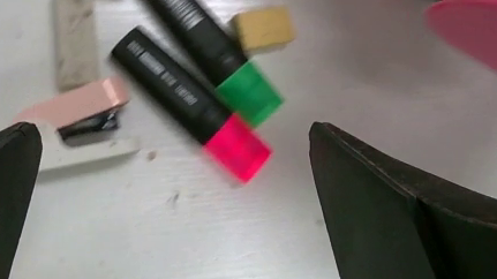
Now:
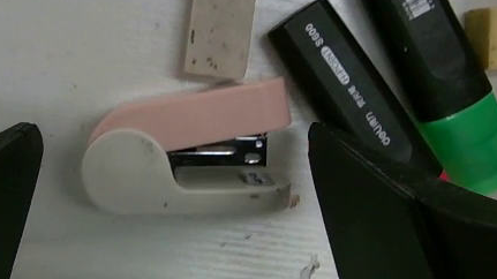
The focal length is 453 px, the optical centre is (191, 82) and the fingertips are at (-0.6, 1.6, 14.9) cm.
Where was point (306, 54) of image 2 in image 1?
[130, 60]
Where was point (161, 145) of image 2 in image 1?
[53, 126]
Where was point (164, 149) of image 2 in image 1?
[55, 128]
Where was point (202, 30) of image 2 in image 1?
[67, 58]
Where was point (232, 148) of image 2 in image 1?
[97, 120]
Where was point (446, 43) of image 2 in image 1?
[213, 37]
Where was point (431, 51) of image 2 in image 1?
[205, 44]
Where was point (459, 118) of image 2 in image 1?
[232, 79]
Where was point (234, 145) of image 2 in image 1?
[98, 119]
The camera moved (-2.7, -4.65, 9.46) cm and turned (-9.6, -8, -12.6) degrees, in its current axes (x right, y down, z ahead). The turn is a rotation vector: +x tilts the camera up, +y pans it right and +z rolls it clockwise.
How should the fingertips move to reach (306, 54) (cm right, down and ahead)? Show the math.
In image 1: (130, 60)
Lens distortion: small
With the camera's turn undone = (130, 60) rotated by (9.6, 8, 12.6) degrees = (207, -23)
Disparity in x = 207 - 306 = -99 px
Pixels from centre = 207 - 191 = 16 px
Depth = (focal length · move right - pixels from centre · move ahead) / disparity = (453 · (-2.7) - 16 · 9.46) / (-99) = (-1223.1 - 151.36) / (-99) = -1374.46 / (-99) = 13.9 cm
Right of the camera = (x - centre x) · depth / focal length = (306 - 191) · 13.9 / 453 = 3.5 cm
Down from the camera = (y - centre y) · depth / focal length = (54 - 82) · 13.9 / 453 = -0.9 cm
Offset = (right, down, depth) - fingertips = (3.5, -0.9, 13.9) - (-0.6, 1.6, 14.9) = (4.1, -2.5, -1.0) cm
Would the fingertips close on that exact spot? no
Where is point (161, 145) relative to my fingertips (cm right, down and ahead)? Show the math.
In image 1: (53, 126)
Lens distortion: small
With the camera's turn undone = (53, 126) rotated by (9.6, 8, 12.6) degrees = (121, 27)
Disparity in y = 27 - 145 = -118 px
Pixels from centre = 27 - 82 = -55 px
Depth = (focal length · move down - pixels from centre · move ahead) / disparity = (453 · (-4.65) - (-55) · 9.46) / (-118) = (-2106.45 - (-520.3)) / (-118) = -1586.15 / (-118) = 13.4 cm
Right of the camera = (x - centre x) · depth / focal length = (161 - 191) · 13.4 / 453 = -0.9 cm
Down from the camera = (y - centre y) · depth / focal length = (145 - 82) · 13.4 / 453 = 1.9 cm
Offset = (right, down, depth) - fingertips = (-0.9, 1.9, 13.4) - (-0.6, 1.6, 14.9) = (-0.3, 0.3, -1.5) cm
Would the fingertips close on that exact spot? yes
